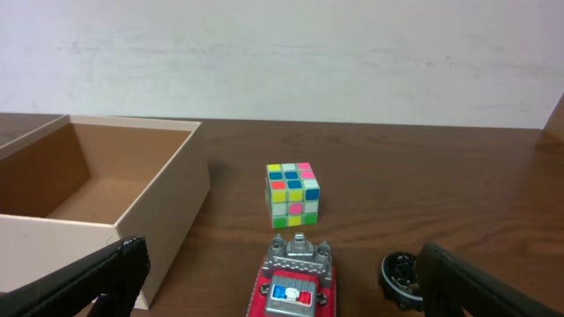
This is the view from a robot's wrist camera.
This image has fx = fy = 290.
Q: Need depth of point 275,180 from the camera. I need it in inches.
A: 13.1in
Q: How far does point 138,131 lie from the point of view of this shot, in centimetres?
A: 36.9cm
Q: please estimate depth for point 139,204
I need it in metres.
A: 0.221m
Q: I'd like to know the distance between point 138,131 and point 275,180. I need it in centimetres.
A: 19.1cm
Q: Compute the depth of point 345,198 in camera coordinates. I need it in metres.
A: 0.396m
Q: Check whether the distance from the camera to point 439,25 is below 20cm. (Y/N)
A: N
